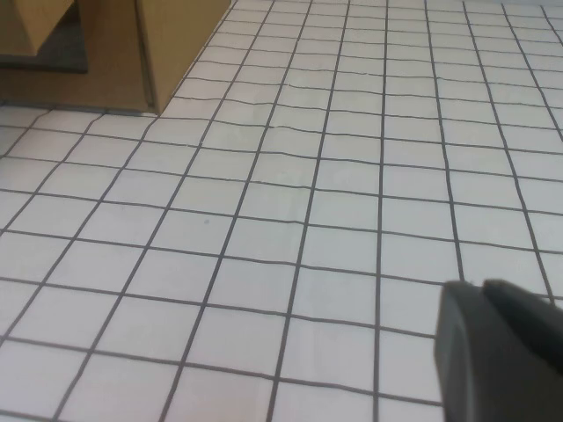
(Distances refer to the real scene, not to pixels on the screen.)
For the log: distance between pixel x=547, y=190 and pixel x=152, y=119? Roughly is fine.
314mm
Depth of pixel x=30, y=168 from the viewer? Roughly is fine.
401mm
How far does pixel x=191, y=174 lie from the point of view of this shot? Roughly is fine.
394mm
